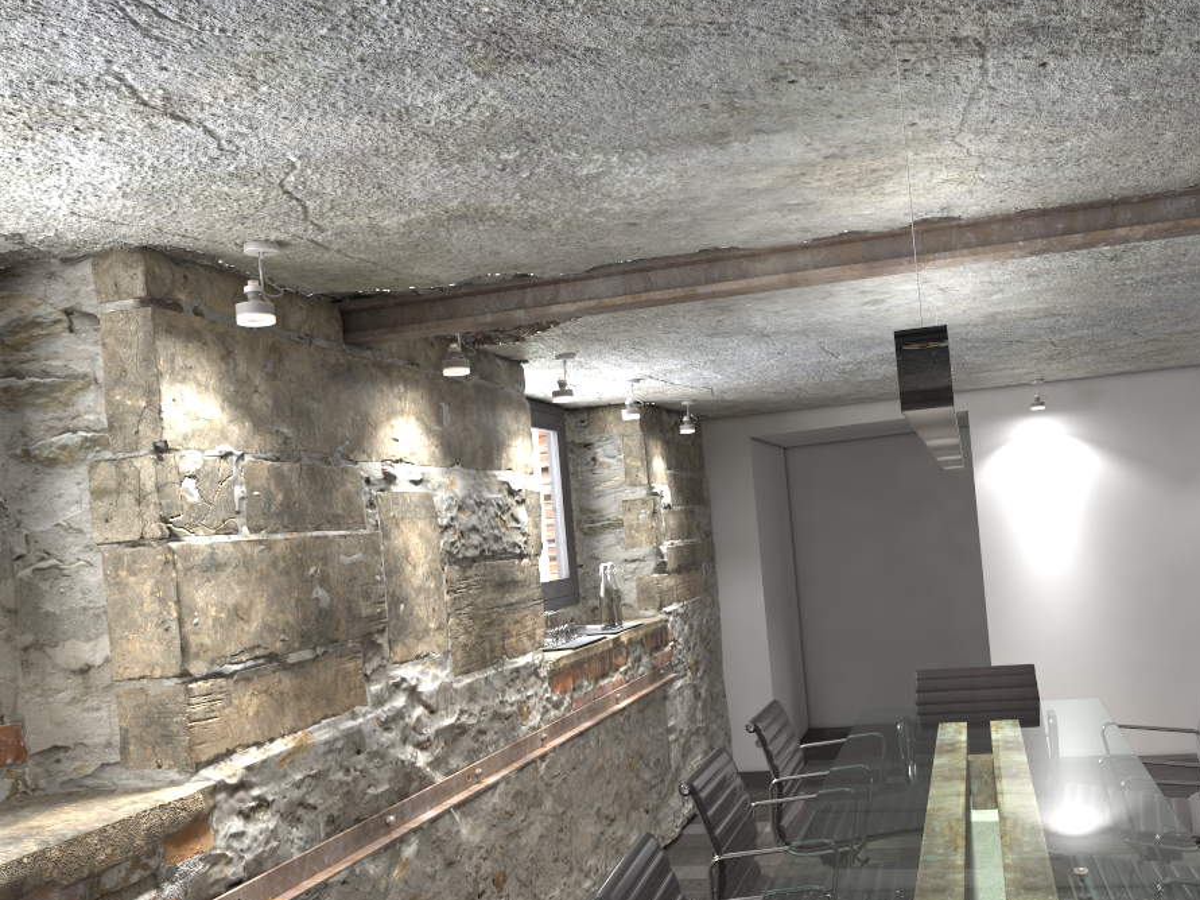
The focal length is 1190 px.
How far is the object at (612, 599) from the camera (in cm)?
542.7
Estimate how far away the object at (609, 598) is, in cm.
533.6
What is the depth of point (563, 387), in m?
4.22
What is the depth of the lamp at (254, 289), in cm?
243.2
